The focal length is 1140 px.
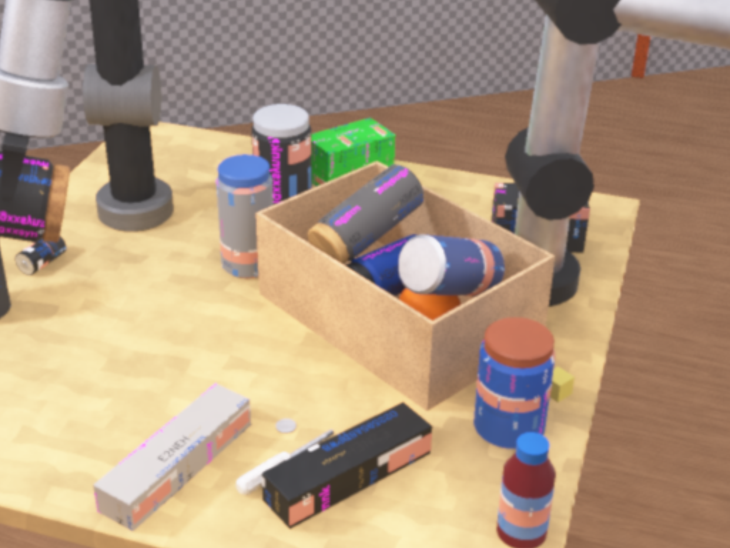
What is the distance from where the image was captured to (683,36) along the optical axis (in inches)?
48.65

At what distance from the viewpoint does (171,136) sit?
180.4 cm

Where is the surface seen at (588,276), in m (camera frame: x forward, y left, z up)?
(1.497, -0.292, -0.003)

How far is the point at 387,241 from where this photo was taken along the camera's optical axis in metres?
1.538

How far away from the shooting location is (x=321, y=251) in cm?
131.3

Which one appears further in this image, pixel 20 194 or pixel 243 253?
pixel 243 253

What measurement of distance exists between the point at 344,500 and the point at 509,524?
171 mm

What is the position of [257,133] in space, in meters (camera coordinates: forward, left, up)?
(1.538, 0.145, 0.189)

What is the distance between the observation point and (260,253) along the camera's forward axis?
1.411 m

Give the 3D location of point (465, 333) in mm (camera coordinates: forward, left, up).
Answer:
(1253, -110, -65)

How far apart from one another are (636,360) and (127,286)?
1535 mm

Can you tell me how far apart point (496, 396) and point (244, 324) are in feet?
1.186

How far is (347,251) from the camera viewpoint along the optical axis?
1326 millimetres

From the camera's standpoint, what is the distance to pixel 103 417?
4.103 ft

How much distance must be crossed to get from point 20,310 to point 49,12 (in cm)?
54.6

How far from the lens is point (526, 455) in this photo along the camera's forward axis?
1.050 m

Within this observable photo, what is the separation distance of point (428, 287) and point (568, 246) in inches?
14.01

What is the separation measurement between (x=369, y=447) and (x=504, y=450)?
155mm

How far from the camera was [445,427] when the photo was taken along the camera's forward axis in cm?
124.7
